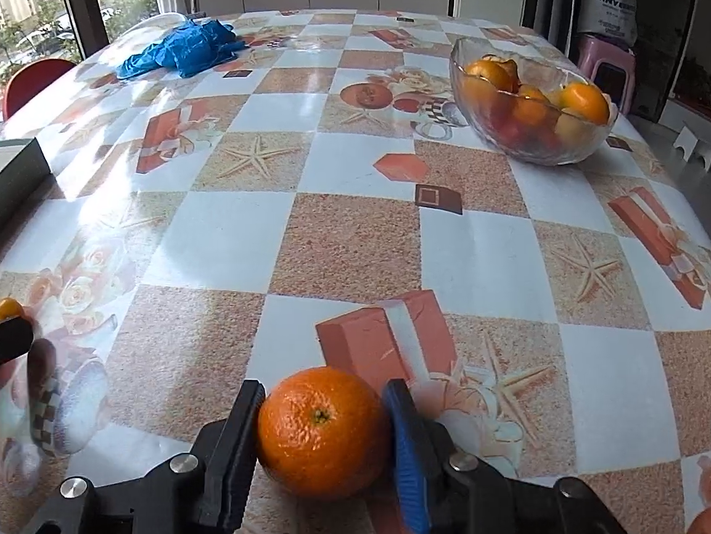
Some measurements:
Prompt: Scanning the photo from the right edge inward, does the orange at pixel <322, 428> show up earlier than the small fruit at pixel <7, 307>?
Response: yes

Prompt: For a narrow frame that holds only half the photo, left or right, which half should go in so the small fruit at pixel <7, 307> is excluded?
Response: right

